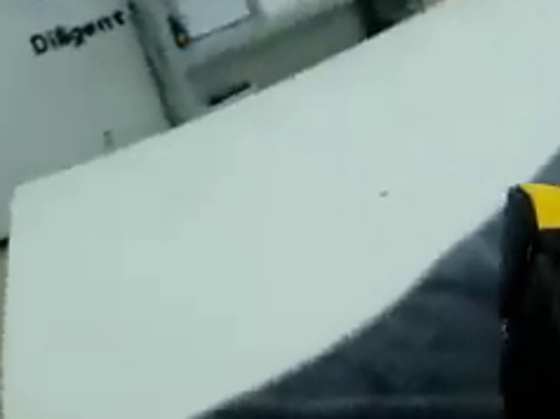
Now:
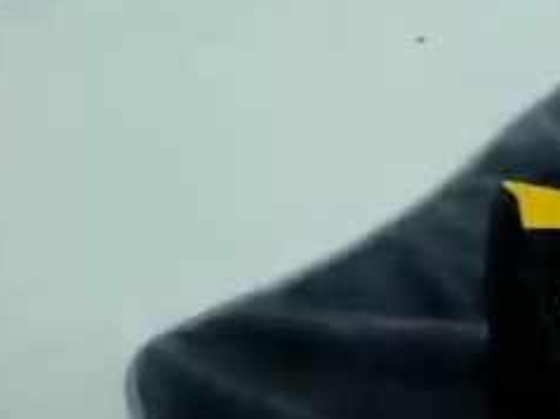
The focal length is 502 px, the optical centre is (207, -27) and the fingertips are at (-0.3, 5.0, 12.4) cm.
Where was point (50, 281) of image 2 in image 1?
[102, 400]
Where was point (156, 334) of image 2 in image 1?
out of view
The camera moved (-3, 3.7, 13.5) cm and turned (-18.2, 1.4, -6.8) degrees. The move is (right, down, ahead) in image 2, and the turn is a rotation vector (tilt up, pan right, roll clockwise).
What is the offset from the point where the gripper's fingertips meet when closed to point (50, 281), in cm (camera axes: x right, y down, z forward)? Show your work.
Same point in image 1: (102, 400)
Lens distortion: too large to triangulate
Estimated depth ≈ 27.7 cm
Right of the camera ≈ -10.4 cm
Down from the camera ≈ 20.5 cm
Offset = (right, down, depth) - fingertips = (-10.4, 20.5, 27.7) - (-0.3, 5.0, 12.4) = (-10.1, 15.5, 15.3) cm
Would closing now pinch that exact spot? no
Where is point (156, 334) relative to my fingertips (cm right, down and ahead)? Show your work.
Same point in image 1: out of view, so can't triangulate
Estimated depth ≈ 23.1 cm
Right of the camera ≈ -2.9 cm
Down from the camera ≈ 20.6 cm
Offset = (right, down, depth) - fingertips = (-2.9, 20.6, 23.1) - (-0.3, 5.0, 12.4) = (-2.6, 15.6, 10.7) cm
Would closing now pinch that exact spot? no
